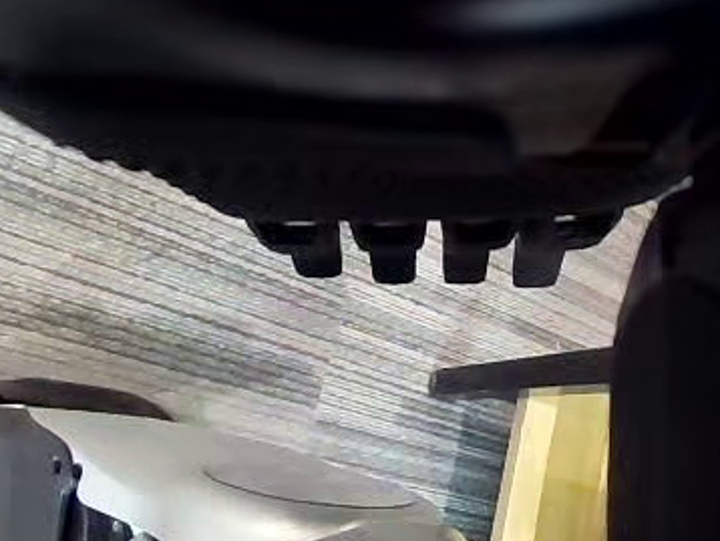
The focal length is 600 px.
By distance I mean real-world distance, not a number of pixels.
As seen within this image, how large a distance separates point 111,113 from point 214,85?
10mm

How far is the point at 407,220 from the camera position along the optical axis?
6.6cm

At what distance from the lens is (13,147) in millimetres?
414

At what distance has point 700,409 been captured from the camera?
0.040m

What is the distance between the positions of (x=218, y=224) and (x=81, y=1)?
0.409 meters

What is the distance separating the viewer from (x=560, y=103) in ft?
0.158

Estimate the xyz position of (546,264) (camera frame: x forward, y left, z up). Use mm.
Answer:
(81, -25, 1)

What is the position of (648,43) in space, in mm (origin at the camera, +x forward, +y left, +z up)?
(43, -20, 16)

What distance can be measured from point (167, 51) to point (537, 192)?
0.033m

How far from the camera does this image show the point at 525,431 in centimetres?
39.7

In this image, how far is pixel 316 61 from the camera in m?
0.047

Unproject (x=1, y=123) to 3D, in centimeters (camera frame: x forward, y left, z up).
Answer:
(41.5, 21.9, 8.7)

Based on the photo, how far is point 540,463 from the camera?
15.35 inches

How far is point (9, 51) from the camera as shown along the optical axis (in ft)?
0.170

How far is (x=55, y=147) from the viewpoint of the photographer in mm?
420

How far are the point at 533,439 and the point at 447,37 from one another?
391 mm

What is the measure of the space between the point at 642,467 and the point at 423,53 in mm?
36

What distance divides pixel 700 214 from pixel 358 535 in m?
0.079
